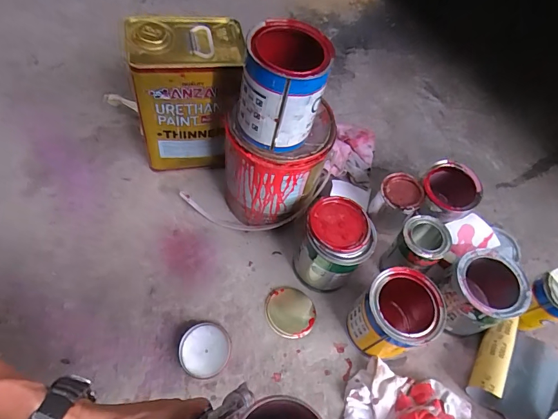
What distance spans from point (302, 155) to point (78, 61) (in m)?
0.530

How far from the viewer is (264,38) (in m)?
0.447

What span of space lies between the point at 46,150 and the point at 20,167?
2.07 inches

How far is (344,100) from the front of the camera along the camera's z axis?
2.722 ft

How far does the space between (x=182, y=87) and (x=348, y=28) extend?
587mm

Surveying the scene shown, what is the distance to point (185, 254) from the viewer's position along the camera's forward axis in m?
0.634

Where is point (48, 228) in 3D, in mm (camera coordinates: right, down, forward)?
(-388, 32, 631)

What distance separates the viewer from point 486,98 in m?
0.962

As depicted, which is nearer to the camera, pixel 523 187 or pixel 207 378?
pixel 207 378

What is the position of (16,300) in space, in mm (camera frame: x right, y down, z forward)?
(-404, 140, 577)

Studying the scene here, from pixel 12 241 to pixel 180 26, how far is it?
17.32 inches

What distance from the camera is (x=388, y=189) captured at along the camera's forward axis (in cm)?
64.1

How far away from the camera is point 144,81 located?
0.495 m

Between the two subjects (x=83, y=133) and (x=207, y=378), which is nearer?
(x=207, y=378)

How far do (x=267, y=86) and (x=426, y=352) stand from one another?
1.592ft

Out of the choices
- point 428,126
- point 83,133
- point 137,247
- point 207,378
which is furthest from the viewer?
point 428,126

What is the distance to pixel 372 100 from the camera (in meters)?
0.836

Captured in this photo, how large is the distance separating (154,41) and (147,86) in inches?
2.24

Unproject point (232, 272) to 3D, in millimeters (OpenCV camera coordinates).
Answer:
(-75, 104, 615)

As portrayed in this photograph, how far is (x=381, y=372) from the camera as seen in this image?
556 mm

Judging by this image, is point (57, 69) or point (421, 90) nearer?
point (57, 69)

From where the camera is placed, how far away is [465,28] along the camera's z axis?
1.041 meters

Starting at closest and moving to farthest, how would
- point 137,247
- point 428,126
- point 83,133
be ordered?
point 137,247
point 83,133
point 428,126
